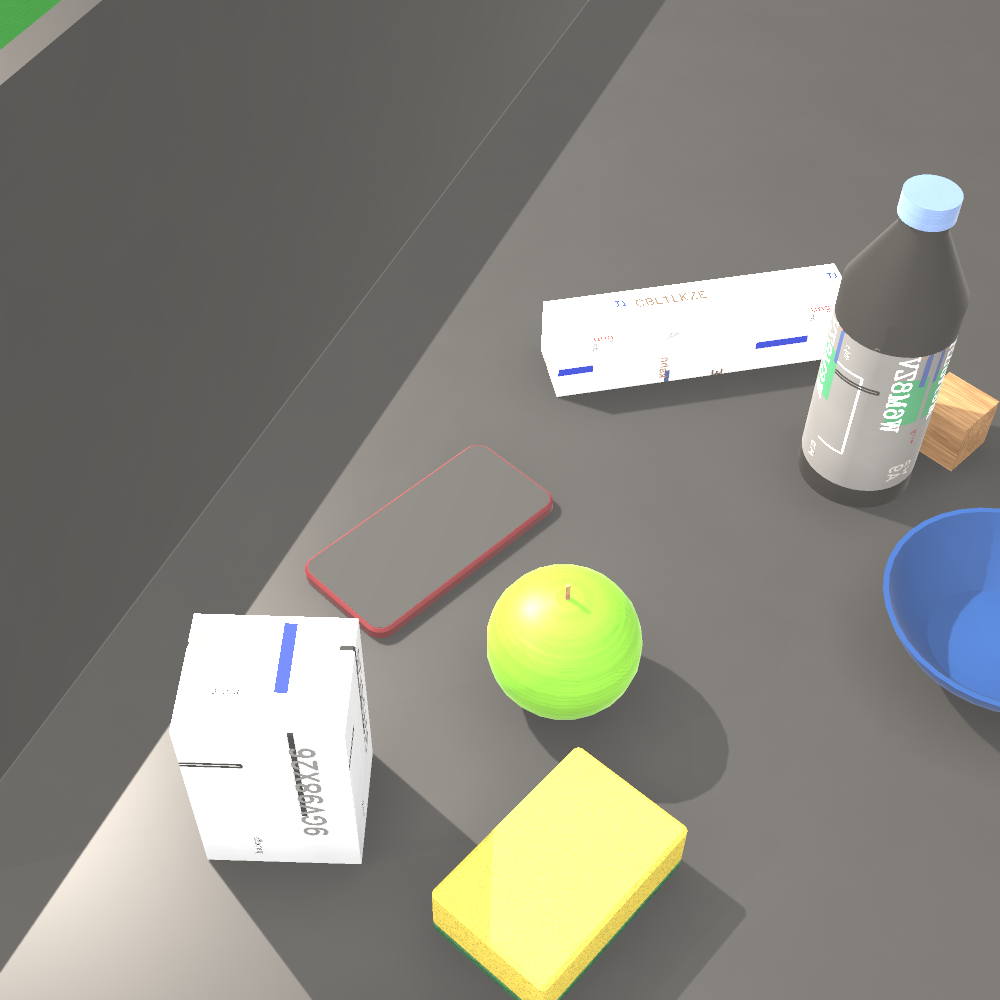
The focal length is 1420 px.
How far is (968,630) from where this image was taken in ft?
2.547

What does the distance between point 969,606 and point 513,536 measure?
0.256 metres

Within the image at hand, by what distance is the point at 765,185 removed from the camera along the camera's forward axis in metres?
1.047

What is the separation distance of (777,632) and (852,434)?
0.395ft

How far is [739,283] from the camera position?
0.908 m

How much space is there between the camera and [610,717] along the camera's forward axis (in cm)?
74.2

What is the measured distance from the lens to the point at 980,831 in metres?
0.700

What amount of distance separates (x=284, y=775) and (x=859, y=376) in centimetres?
37.4

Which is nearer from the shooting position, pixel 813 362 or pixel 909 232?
pixel 909 232

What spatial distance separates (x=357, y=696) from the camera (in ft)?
2.114

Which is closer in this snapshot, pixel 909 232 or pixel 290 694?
pixel 290 694

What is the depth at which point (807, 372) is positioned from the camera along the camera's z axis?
3.005 ft

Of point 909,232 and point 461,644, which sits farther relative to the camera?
point 461,644

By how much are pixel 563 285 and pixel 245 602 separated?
1.079 ft

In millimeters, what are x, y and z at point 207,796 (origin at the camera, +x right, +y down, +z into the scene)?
(-131, 133, 639)

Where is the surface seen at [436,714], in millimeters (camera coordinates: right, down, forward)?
(-33, 112, 742)

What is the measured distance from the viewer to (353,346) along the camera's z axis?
3.042ft
